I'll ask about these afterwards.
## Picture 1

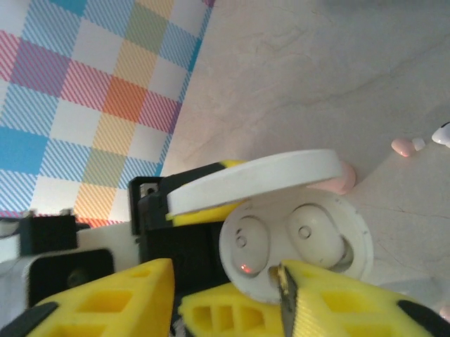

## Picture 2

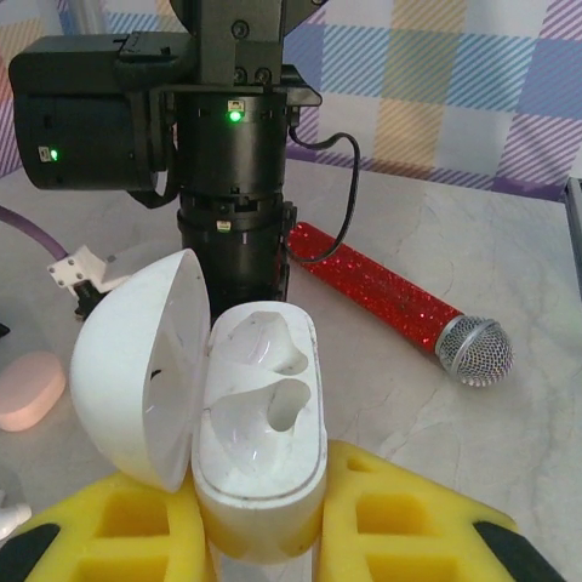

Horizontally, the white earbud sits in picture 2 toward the left.
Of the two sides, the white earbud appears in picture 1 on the right.
